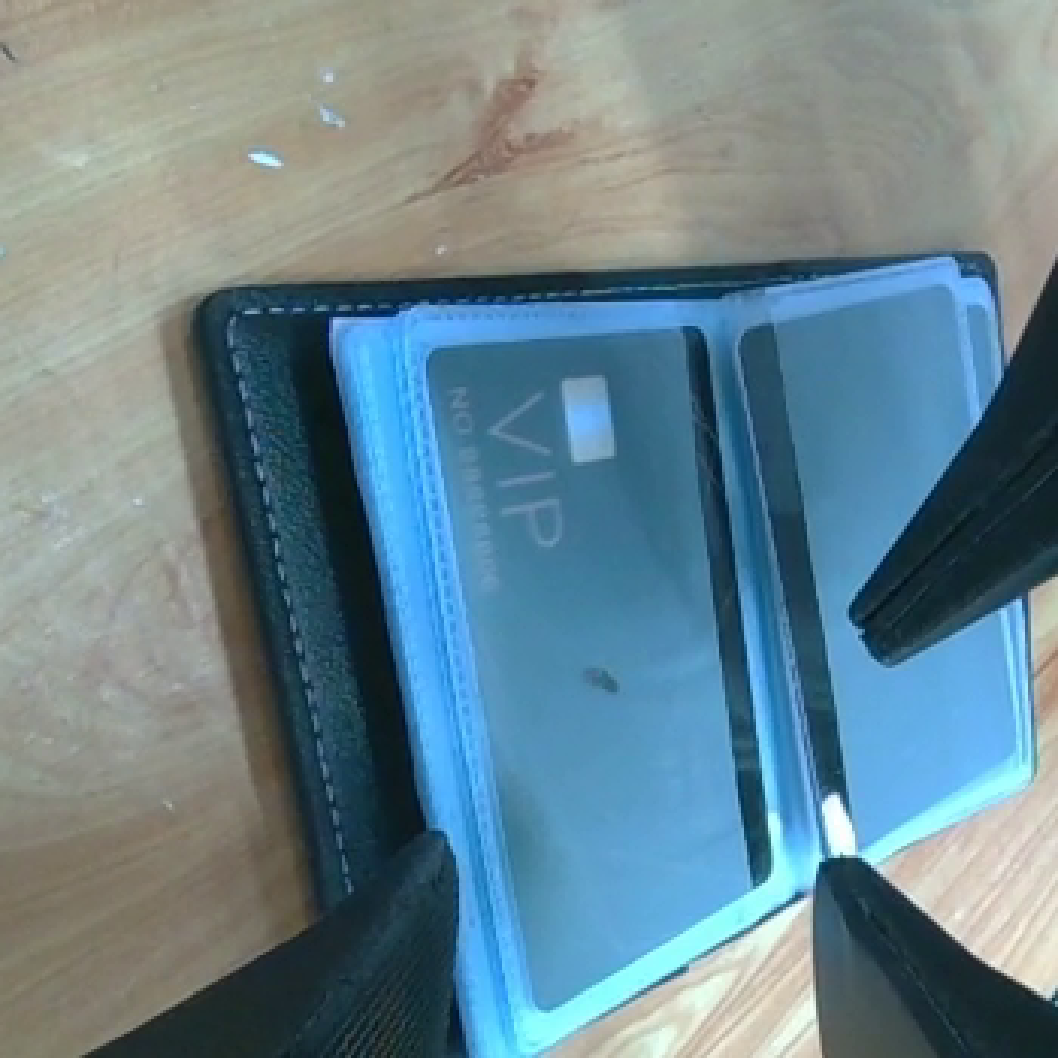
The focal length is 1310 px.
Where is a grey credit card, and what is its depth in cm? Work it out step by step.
Position in the image: (572, 415)
Opposite edges: (562, 336), (658, 945)
Apparent span = sqrt((658 - 562)^2 + (945 - 336)^2) = 617 px
Real span: about 8.5 cm
Distance from the camera = focal length * real span / apparent span = 1310 * 8.5 / 617 = 18.0 cm
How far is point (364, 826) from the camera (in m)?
0.16
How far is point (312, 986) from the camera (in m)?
0.10
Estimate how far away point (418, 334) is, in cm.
15.2
